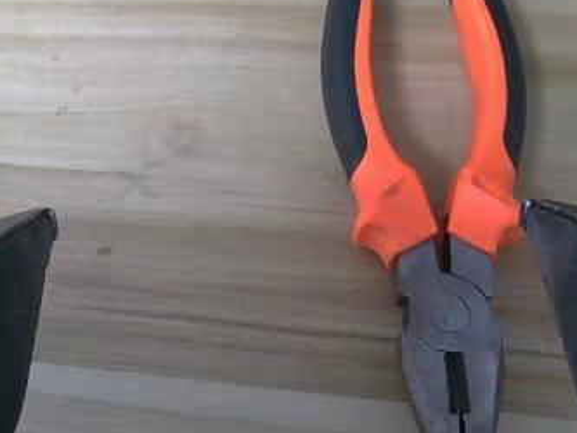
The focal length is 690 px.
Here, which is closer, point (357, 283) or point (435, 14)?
point (357, 283)

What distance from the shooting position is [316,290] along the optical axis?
0.610 ft

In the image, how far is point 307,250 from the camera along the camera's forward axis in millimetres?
190

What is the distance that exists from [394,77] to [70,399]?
13.0 cm

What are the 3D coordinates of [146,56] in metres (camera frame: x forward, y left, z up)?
(0.212, 0.045, 0.051)

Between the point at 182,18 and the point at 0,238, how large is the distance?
0.499 ft

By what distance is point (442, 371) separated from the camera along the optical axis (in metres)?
0.165

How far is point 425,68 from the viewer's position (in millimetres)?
210

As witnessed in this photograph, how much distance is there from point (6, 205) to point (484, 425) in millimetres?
140

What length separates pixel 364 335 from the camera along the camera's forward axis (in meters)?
0.181

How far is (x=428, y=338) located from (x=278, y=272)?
43 millimetres

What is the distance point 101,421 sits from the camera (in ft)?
0.566

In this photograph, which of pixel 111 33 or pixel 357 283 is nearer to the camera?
pixel 357 283

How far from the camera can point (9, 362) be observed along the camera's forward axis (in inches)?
3.21

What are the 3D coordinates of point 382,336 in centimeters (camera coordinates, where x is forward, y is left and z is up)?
(18.1, -2.4, -3.1)

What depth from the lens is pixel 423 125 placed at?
0.666ft

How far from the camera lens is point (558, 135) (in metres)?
0.201

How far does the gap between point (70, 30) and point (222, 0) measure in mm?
51

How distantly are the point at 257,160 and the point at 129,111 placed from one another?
0.043 meters

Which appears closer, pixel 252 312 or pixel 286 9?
pixel 252 312

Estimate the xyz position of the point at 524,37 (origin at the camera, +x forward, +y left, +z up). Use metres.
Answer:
(0.215, -0.073, 0.056)
